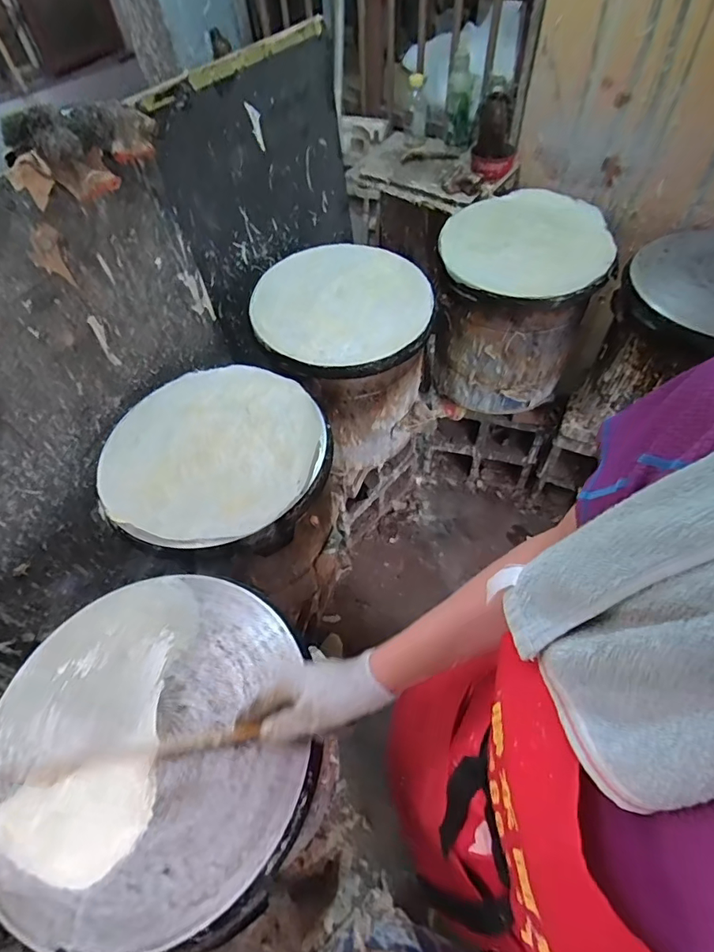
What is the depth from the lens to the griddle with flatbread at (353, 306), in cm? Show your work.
Edges: (249, 305), (435, 305)
Actual size across the line of sight ≈ 39.4 cm
Size in the image = 435 - 249 = 186 px
Focal length ≈ 480 px
Depth = focal length · actual size / size in the image = 480 · 39.4 / 186 = 101.7 cm
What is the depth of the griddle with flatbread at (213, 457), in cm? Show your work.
Edges: (99, 455), (328, 455)
Actual size across the line of sight ≈ 39.8 cm
Size in the image = 328 - 99 = 229 px
Depth = focal length · actual size / size in the image = 480 · 39.8 / 229 = 83.4 cm
